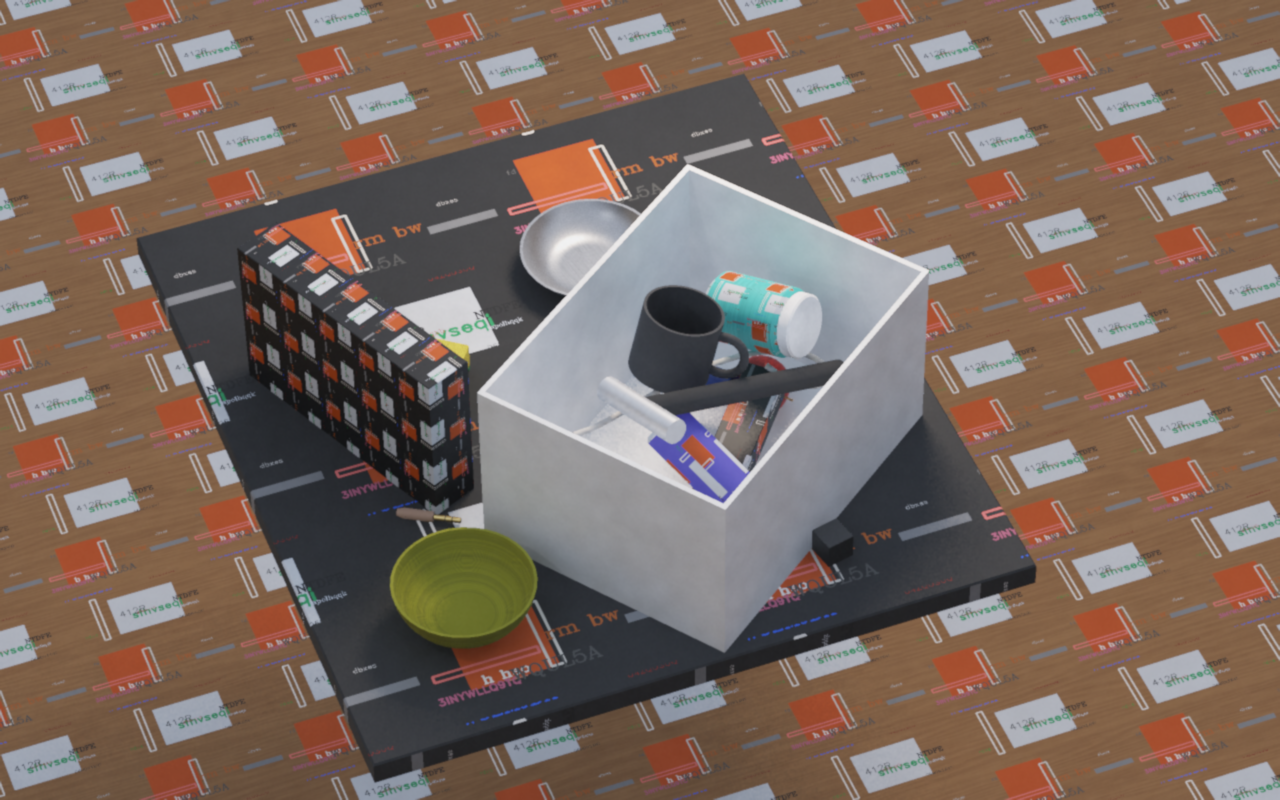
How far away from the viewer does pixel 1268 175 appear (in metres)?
6.701

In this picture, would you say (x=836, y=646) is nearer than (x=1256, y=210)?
Yes

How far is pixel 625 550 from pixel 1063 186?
189.6 centimetres

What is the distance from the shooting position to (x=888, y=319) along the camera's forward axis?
196.47 inches

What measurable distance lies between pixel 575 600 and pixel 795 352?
350mm

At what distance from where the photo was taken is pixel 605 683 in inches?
194.46

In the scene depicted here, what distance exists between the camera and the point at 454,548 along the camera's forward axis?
5.024m

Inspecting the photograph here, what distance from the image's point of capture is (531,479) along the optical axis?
4.964m

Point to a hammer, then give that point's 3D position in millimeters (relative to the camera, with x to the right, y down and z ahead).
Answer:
(708,396), at (71, -4, 4963)

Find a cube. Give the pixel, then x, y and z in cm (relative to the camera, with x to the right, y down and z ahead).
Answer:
(832, 542), at (20.1, 14.9, 502.8)

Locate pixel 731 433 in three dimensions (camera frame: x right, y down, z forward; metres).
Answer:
(0.096, 0.035, 5.059)

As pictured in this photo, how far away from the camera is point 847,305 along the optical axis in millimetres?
5140

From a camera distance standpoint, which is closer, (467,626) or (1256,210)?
(467,626)

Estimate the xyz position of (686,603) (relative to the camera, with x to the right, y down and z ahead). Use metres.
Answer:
(0.048, 0.209, 4.949)

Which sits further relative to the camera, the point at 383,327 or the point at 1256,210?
the point at 1256,210

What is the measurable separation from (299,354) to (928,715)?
1.241 m

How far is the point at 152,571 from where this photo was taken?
621.4 centimetres

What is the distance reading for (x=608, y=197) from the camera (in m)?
5.433

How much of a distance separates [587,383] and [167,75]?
1885 mm
